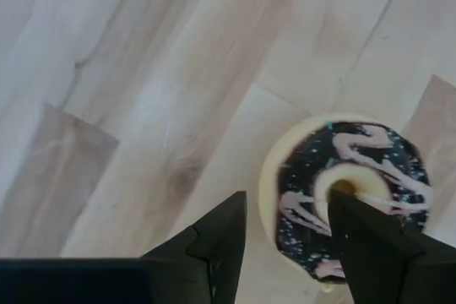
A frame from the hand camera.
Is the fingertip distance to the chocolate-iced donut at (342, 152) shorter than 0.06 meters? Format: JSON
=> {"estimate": true}
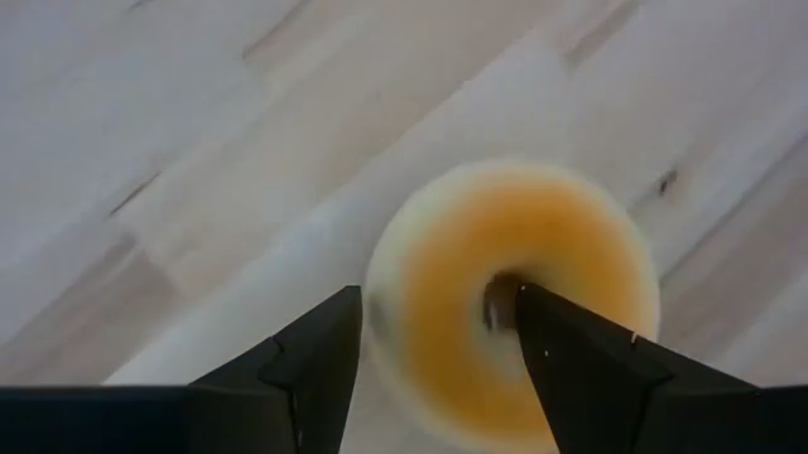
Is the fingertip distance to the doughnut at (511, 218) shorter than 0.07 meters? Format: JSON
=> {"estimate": true}
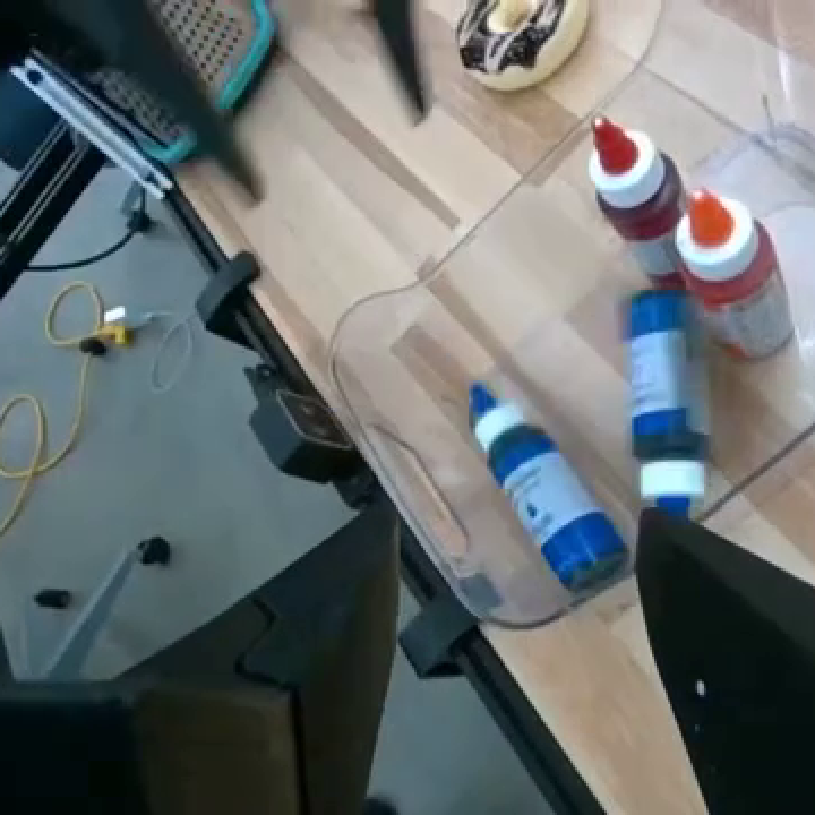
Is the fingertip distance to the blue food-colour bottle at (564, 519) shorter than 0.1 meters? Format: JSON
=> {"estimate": false}
